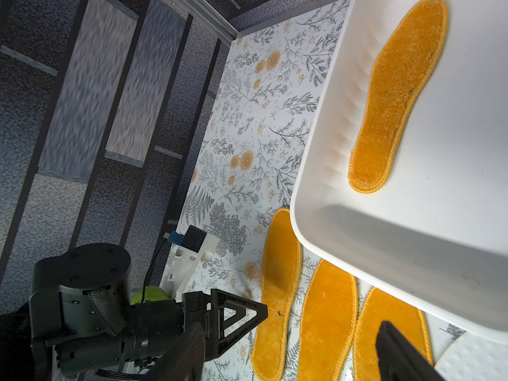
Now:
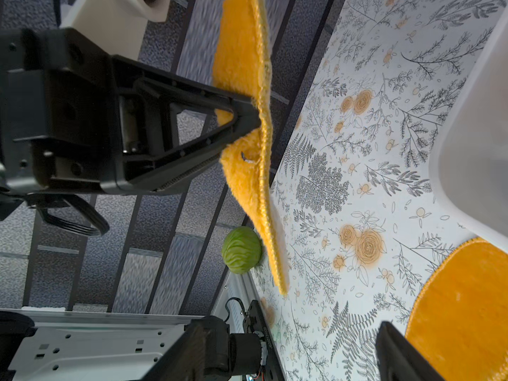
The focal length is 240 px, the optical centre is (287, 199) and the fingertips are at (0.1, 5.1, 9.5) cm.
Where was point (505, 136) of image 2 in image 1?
[329, 189]
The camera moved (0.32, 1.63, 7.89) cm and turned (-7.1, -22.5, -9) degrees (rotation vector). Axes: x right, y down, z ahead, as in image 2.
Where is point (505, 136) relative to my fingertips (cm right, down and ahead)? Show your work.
Same point in image 1: (329, 189)
Lens distortion: small
Corrected for the turn = (329, 189) rotated by (7.1, 22.5, 9) degrees = (444, 171)
Shift in x = 444 − 505 = -61 px
Pixels from centre = 444 − 287 = 157 px
Depth = (focal length × move right − pixels from centre × move ahead) ÷ shift = (240 × 0.32 − 157 × 7.89) ÷ (-61) = (76.8 − 1238.73) ÷ (-61) = -1161.93 ÷ (-61) = 19.0 cm
Right of the camera ≈ 17.3 cm
Down from the camera ≈ -4.7 cm
From the fingertips = (right, down, depth) − fingertips = (17.3, -4.7, 19.0) − (0.1, 5.1, 9.5) = (17.2, -9.8, 9.5) cm
Would closing now pinch that exact spot? no
